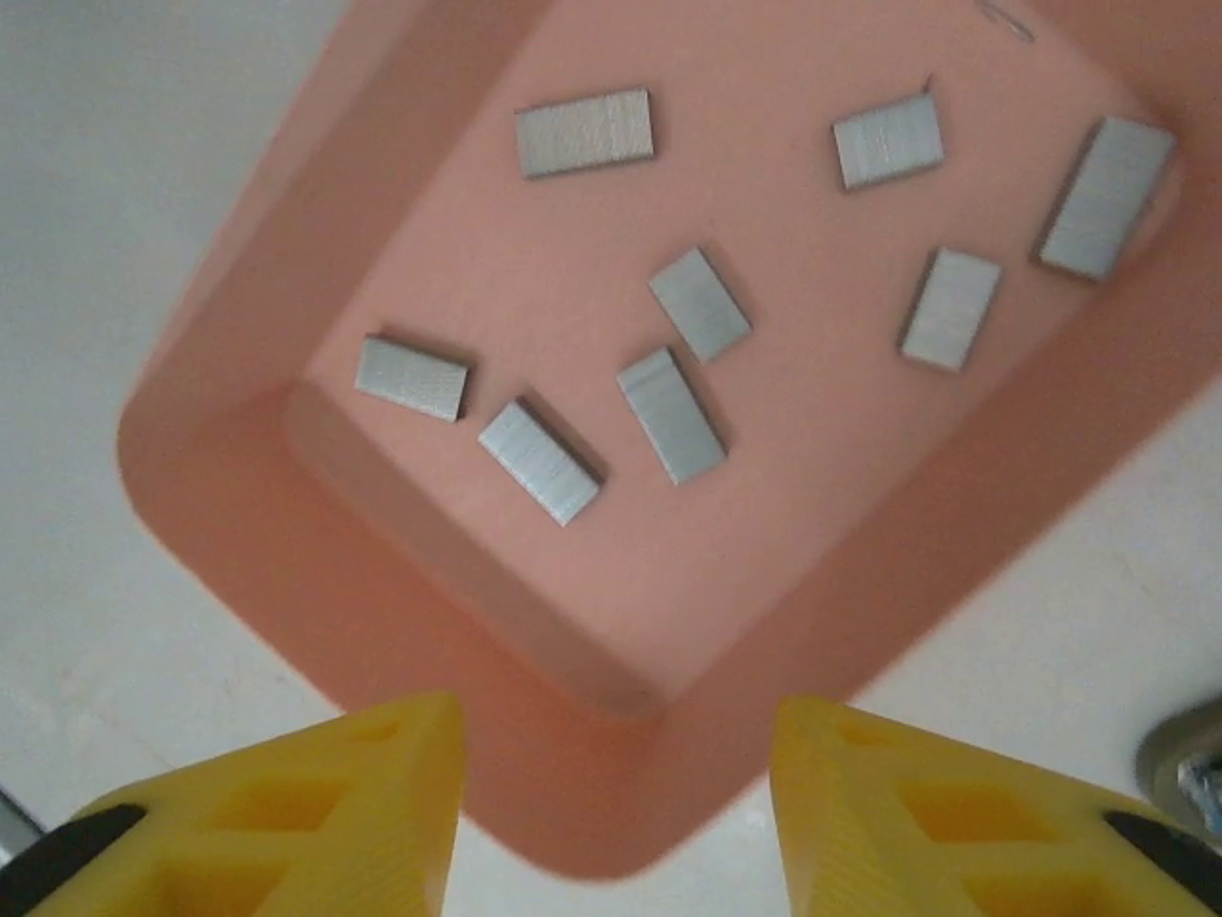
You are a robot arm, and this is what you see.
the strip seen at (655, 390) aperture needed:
12 millimetres
